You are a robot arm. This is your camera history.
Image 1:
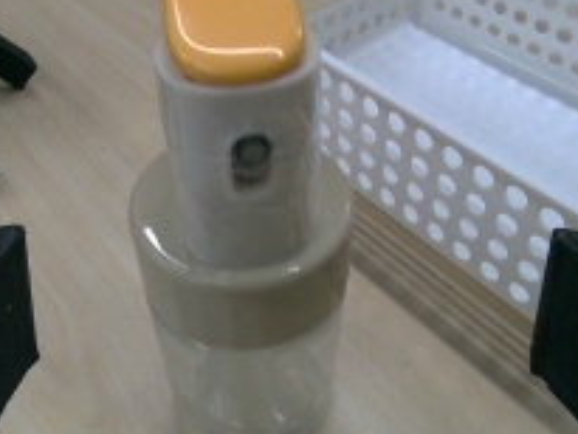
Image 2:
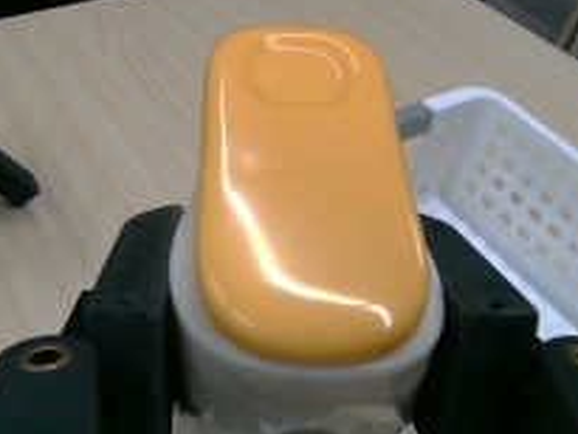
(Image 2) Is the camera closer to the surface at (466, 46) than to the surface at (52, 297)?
no
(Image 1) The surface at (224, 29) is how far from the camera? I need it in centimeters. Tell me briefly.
Looks like 11.2 cm.
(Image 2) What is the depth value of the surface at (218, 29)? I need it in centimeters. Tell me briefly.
Roughly 51.2 cm from the viewpoint.
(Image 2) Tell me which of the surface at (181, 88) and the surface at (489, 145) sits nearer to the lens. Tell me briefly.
The surface at (489, 145) is closest.
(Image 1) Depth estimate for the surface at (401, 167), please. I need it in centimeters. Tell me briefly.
26.6 cm or so.
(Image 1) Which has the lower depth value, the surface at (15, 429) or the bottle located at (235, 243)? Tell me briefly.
That's the bottle located at (235, 243).
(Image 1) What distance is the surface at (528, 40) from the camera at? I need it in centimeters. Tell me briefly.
Depth: 36.9 cm.
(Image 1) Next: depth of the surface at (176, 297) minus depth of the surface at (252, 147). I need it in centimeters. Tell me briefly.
Roughly 3.5 cm farther from the camera.
